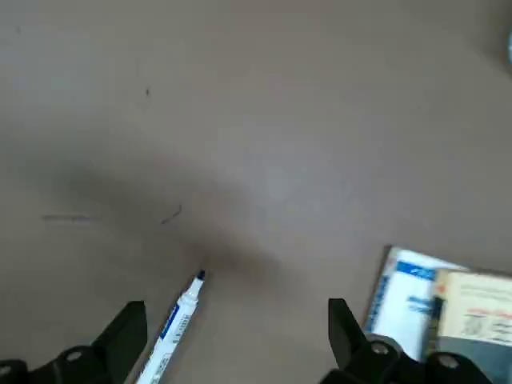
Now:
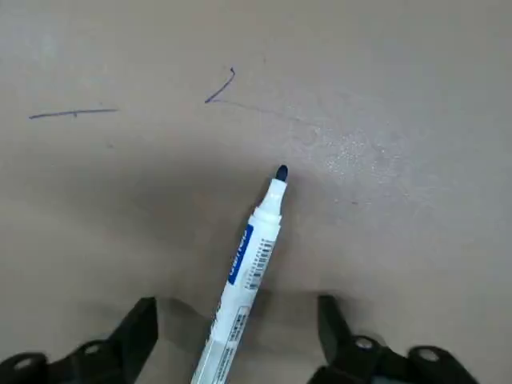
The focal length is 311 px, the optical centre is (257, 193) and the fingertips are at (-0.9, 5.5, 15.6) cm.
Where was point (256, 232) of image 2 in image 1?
[181, 310]
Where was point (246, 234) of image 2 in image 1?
[174, 310]
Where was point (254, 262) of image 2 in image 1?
[177, 327]
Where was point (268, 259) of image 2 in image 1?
[186, 325]
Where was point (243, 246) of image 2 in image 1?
[172, 317]
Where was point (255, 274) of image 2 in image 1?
[177, 334]
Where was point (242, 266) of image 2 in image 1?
[169, 330]
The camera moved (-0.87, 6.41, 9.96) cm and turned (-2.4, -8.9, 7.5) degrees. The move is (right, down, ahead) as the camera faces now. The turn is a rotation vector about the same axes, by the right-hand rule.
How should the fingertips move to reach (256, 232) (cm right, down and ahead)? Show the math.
In image 1: (181, 310)
Lens distortion: small
Corrected for the turn = (181, 310) rotated by (2.4, 8.9, -7.5) degrees = (246, 299)
Shift in y = 299 - 232 = 67 px
Pixels from centre = 299 - 193 = 106 px
Depth = (focal length * move down - pixels from centre * move ahead) / shift = (311 * 6.41 - 106 * 9.96) / 67 = (1993.51 - 1055.76) / 67 = 937.75 / 67 = 14.0 cm
Right of the camera = (x - centre x) * depth / focal length = (256 - 257) * 14.0 / 311 = 0.0 cm
Down from the camera = (y - centre y) * depth / focal length = (232 - 193) * 14.0 / 311 = 1.8 cm
From the fingertips = (right, down, depth) - fingertips = (0.0, 1.8, 14.0) - (-0.9, 5.5, 15.6) = (0.9, -3.7, -1.6) cm
If I closed now, would that point be between the fingertips? no
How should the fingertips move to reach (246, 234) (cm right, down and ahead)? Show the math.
In image 1: (174, 310)
Lens distortion: small
Corrected for the turn = (174, 310) rotated by (2.4, 8.9, -7.5) degrees = (239, 299)
Shift in y = 299 - 234 = 65 px
Pixels from centre = 299 - 193 = 106 px
Depth = (focal length * move down - pixels from centre * move ahead) / shift = (311 * 6.41 - 106 * 9.96) / 65 = (1993.51 - 1055.76) / 65 = 937.75 / 65 = 14.4 cm
Right of the camera = (x - centre x) * depth / focal length = (246 - 257) * 14.4 / 311 = -0.5 cm
Down from the camera = (y - centre y) * depth / focal length = (234 - 193) * 14.4 / 311 = 1.9 cm
From the fingertips = (right, down, depth) - fingertips = (-0.5, 1.9, 14.4) - (-0.9, 5.5, 15.6) = (0.4, -3.6, -1.2) cm
If I closed now, would that point be between the fingertips? no
